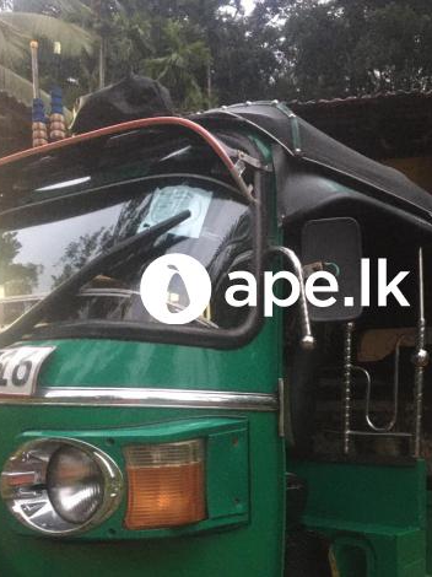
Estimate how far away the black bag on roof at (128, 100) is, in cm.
218.6
